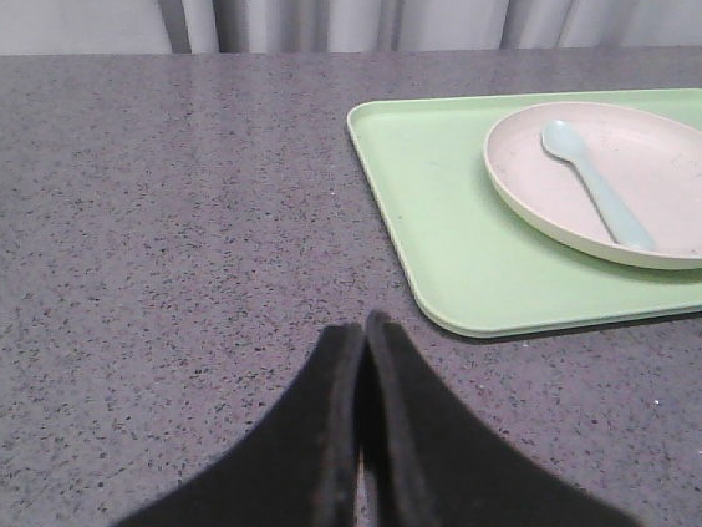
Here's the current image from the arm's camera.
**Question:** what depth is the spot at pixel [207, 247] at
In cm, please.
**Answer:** 38.4 cm

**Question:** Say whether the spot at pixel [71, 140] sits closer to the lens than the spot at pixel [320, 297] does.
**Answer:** no

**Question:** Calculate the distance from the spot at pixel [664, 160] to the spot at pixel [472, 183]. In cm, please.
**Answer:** 16.1 cm

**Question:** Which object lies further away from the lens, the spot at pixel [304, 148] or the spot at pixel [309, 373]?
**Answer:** the spot at pixel [304, 148]

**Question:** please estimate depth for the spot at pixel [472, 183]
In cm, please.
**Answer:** 45.1 cm

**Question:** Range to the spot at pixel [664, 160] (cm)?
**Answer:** 47.8 cm

